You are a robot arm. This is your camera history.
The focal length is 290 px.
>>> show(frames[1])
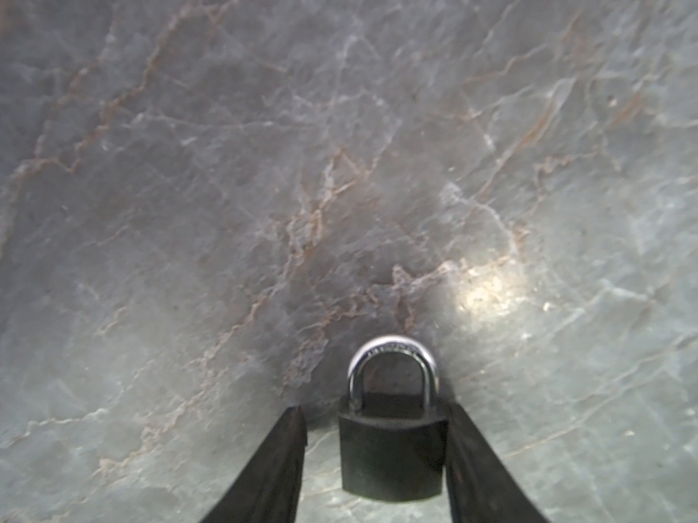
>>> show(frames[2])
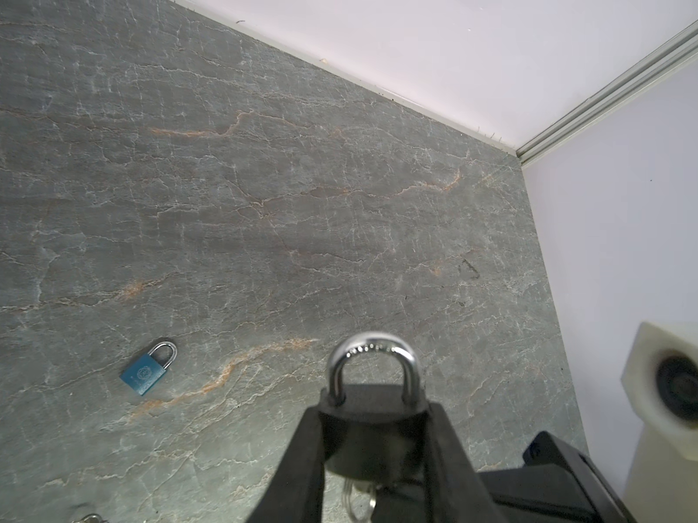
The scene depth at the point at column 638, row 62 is 20.2 inches.
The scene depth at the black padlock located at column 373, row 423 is 3.2 inches.
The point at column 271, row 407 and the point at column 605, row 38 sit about 29.2 inches from each other.
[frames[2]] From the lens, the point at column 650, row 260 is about 18.8 inches away.
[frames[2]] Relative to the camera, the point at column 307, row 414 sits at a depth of 3.4 inches.
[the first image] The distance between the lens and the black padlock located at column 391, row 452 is 3.3 inches.
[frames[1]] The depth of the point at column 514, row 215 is 3.0 inches.
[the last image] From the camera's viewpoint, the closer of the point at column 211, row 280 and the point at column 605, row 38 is the point at column 211, row 280.
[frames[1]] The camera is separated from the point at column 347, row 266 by 3.3 inches.
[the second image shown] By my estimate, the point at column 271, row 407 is 12.2 inches from the camera.
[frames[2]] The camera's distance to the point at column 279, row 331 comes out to 13.1 inches.
